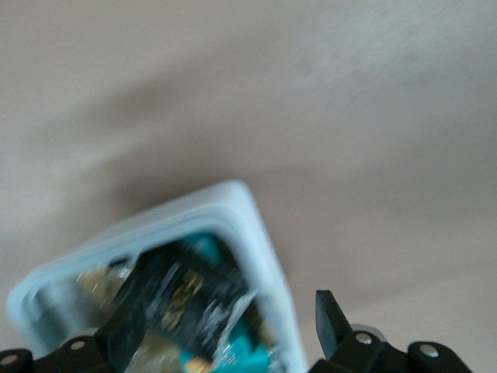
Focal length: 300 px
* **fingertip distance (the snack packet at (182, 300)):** 2.8 cm
